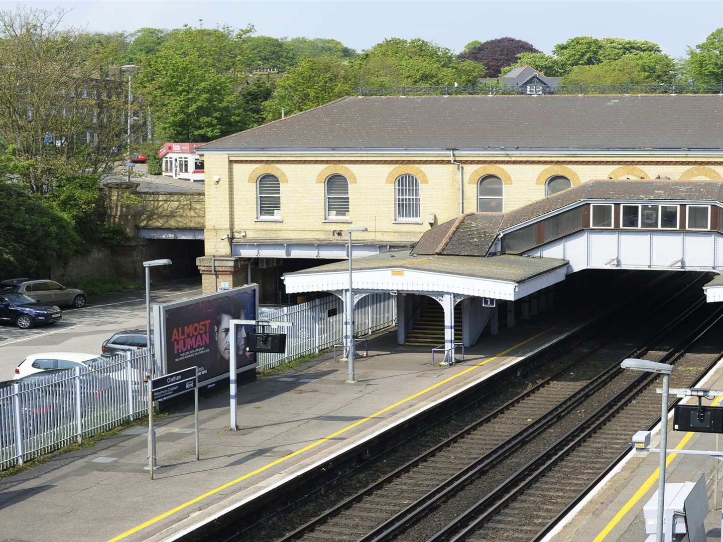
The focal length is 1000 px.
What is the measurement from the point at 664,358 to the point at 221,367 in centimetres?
1616

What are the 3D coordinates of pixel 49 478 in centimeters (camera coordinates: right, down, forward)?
(-609, 406, 1976)

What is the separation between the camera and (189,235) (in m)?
52.4

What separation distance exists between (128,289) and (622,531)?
40.4 m

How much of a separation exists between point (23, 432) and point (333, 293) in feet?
45.1

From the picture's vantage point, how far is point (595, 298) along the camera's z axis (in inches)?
1885

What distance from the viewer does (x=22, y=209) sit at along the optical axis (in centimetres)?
4761

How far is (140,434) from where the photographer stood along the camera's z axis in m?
23.0

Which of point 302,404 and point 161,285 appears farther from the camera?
point 161,285

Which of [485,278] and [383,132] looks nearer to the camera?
[485,278]

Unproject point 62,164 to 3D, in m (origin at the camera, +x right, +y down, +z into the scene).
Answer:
(-15.52, -5.53, 52.35)

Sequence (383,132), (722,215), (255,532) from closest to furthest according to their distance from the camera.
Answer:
(255,532) → (722,215) → (383,132)

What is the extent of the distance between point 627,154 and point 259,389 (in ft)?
68.6

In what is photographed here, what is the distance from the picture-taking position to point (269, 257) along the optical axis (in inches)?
1846

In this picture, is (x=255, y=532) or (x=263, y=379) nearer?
(x=255, y=532)

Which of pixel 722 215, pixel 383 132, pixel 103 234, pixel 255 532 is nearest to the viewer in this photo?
pixel 255 532

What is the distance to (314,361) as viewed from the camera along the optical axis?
31.9m

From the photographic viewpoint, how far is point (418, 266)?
3135cm

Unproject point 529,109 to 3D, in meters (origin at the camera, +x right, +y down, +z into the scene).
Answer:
(7.80, -7.47, 46.10)

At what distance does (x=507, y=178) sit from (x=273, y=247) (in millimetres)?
11012

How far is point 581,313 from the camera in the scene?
1680 inches

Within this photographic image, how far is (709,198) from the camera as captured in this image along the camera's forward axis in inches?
1338

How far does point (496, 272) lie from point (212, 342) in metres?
9.61
